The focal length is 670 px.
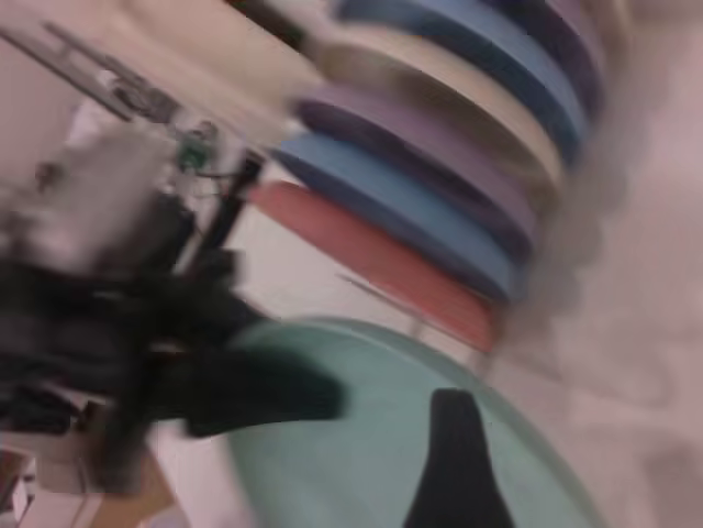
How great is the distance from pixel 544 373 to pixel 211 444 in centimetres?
43.2

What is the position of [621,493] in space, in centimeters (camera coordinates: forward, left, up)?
(38.4, -15.7, -12.7)

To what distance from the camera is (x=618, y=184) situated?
459mm

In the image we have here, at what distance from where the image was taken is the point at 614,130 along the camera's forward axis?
479 mm

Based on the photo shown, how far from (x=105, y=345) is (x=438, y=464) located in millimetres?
223

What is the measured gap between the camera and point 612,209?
0.455 metres

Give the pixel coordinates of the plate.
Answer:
[363, 463]

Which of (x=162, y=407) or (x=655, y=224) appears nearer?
(x=162, y=407)

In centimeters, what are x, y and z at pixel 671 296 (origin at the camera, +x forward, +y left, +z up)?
(40.0, -19.4, -1.6)

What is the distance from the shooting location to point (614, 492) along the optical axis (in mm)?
387

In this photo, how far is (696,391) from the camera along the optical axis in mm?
370

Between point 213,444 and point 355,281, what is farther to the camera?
point 213,444

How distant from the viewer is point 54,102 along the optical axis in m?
2.063

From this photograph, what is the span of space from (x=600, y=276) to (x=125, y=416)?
30.9 cm

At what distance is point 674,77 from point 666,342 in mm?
187

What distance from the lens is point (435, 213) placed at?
0.355 m

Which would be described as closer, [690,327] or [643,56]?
[690,327]

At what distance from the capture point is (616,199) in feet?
1.494
